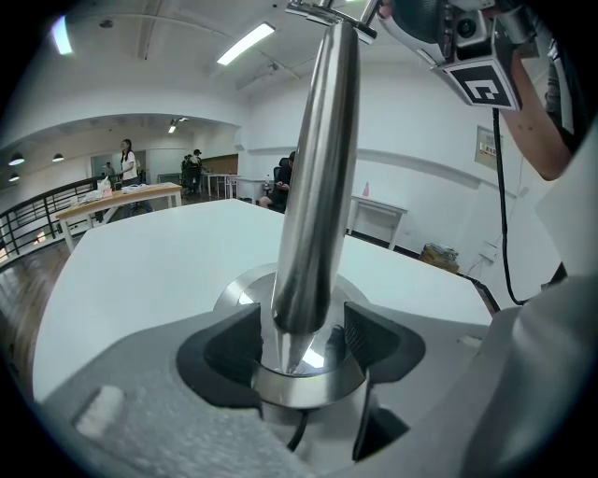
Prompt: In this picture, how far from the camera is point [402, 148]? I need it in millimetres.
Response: approx. 1619mm

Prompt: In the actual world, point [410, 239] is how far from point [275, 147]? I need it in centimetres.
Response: approx. 328.5cm

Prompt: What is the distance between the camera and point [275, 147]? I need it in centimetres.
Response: approx. 288.8cm

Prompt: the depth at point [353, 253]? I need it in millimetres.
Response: approx. 288mm

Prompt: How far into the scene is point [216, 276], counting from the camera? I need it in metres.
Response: approx. 0.184m

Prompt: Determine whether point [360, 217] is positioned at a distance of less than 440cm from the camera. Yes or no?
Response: yes

